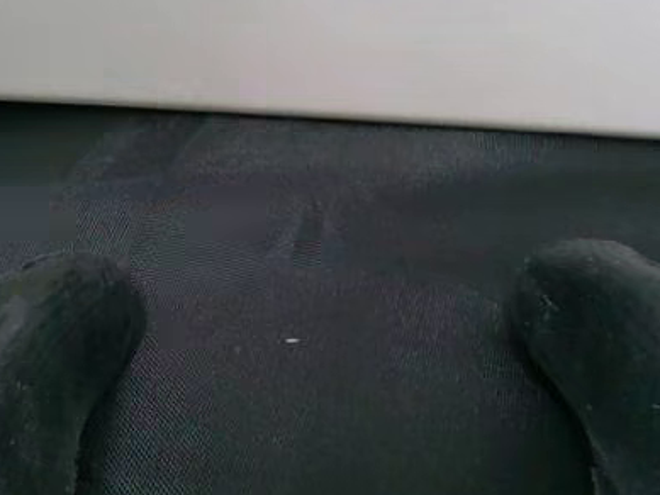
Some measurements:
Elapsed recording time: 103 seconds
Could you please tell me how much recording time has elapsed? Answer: 103 seconds
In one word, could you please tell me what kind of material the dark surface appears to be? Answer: Fabric
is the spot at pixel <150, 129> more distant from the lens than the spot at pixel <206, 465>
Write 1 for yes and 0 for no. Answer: 1
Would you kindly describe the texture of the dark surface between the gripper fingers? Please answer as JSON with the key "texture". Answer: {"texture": "fine woven mesh"}
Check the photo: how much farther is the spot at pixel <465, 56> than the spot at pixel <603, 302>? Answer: around 2.9 cm
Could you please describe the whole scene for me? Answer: Two dark, rounded gripper fingers reach in from the lower left and lower right over a dark, woven-looking surface. A tiny pale speck lies on the surface between them, and a plain, light-coloured area runs across the top of the view.
